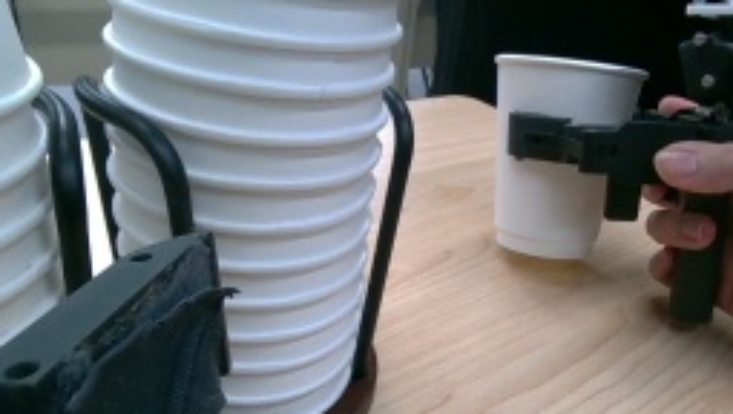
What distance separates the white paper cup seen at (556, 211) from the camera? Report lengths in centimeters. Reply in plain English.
Its depth is about 34.4 cm.
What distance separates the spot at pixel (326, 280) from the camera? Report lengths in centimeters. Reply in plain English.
Its depth is about 21.7 cm.
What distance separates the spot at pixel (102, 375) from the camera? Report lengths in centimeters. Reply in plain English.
Its depth is about 6.9 cm.
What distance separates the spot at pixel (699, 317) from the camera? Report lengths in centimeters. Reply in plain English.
Its depth is about 31.3 cm.
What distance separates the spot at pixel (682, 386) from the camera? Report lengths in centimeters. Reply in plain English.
Its depth is about 28.6 cm.
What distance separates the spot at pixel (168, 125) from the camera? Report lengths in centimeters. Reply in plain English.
Its depth is about 18.2 cm.
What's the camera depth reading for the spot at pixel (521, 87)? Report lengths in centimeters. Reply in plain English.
It's 33.8 cm away.
